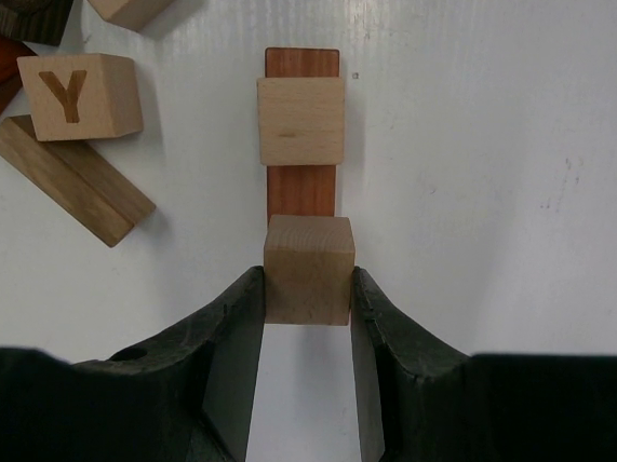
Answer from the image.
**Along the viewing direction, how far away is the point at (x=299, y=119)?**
Its depth is about 5.7 inches.

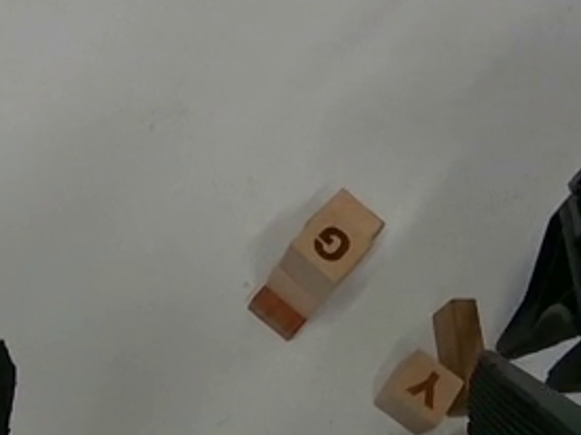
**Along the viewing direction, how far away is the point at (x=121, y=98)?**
Its depth is about 19.4 inches.

